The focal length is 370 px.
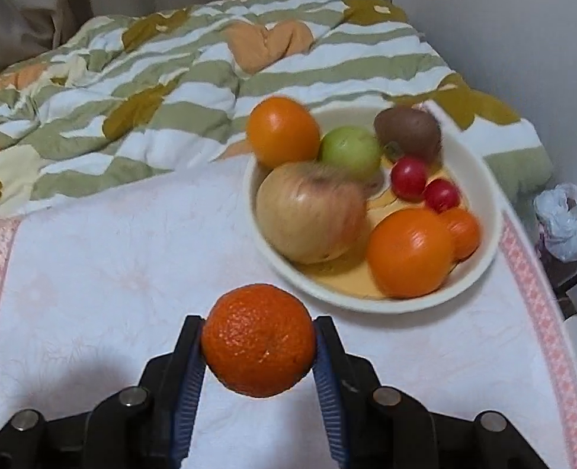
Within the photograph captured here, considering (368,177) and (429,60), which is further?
(429,60)

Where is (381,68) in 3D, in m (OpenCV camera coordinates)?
(0.202, -0.350, 0.698)

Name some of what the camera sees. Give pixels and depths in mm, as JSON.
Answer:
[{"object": "small mandarin", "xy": [259, 347], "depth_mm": 98}, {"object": "floral tablecloth", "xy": [136, 283], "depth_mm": 265}, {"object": "cream fruit bowl", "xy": [485, 182], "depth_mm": 258}, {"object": "large apple", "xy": [311, 211], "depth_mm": 209}]

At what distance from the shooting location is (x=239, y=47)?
0.73 meters

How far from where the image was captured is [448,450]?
6.6cm

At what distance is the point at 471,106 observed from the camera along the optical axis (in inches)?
18.69

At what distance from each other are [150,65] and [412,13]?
0.85 meters

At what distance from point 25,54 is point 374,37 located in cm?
120.4

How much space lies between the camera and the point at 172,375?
84mm

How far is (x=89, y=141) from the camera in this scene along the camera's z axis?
2.107 feet

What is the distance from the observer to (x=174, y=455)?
0.06 meters

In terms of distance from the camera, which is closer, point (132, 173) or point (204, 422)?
point (204, 422)

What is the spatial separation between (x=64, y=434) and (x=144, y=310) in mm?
198

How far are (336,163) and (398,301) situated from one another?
0.369 feet

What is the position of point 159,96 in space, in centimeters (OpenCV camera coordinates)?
(-25.7, -28.1, 66.7)

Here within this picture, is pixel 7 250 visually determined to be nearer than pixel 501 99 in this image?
Yes

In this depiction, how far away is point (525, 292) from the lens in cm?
23.1

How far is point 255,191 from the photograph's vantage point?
27.1 cm
